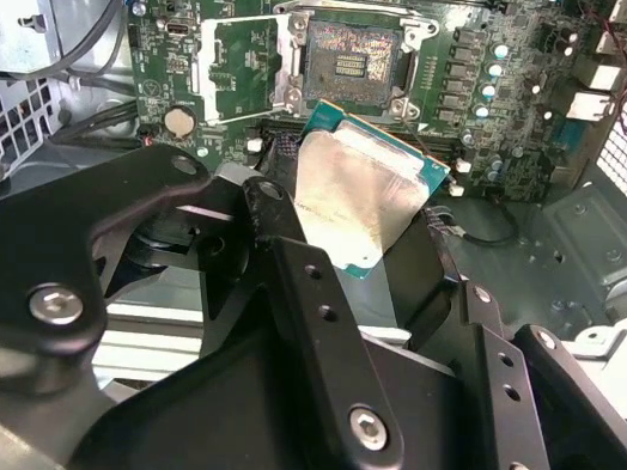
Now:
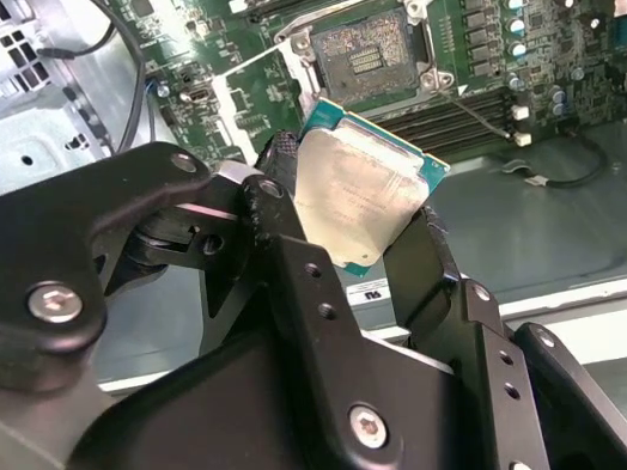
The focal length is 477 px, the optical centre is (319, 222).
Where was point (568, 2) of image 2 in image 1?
[535, 89]
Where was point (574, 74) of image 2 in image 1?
[515, 151]
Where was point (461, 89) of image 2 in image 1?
[421, 125]
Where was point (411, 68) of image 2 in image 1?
[386, 89]
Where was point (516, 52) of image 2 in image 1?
[478, 112]
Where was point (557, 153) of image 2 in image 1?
[478, 213]
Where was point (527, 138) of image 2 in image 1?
[459, 190]
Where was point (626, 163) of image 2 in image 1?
[531, 241]
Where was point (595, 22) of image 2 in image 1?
[548, 114]
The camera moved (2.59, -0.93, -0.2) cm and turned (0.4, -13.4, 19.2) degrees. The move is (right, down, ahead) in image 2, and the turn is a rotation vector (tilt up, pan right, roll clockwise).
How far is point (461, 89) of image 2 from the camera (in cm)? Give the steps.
Same point in image 1: (421, 125)
Lens distortion: small
Corrected for the turn = (421, 125) rotated by (-0.4, 13.4, -19.2) degrees = (502, 72)
Disparity in x = 502 − 461 = 41 px
Pixels from centre = 502 − 319 = 183 px
Depth = (focal length × move right − pixels from centre × move ahead) ÷ disparity = (477 × 2.59 − 183 × (-0.2)) ÷ 41 = (1235.43 − (-36.6)) ÷ 41 = 1272.03 ÷ 41 = 31.0 cm
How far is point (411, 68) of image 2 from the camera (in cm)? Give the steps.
Same point in image 1: (386, 89)
Lens distortion: small
Corrected for the turn = (386, 89) rotated by (-0.4, 13.4, -19.2) degrees = (452, 51)
Disparity in x = 452 − 411 = 41 px
Pixels from centre = 452 − 319 = 133 px
Depth = (focal length × move right − pixels from centre × move ahead) ÷ disparity = (477 × 2.59 − 133 × (-0.2)) ÷ 41 = (1235.43 − (-26.6)) ÷ 41 = 1262.03 ÷ 41 = 30.8 cm
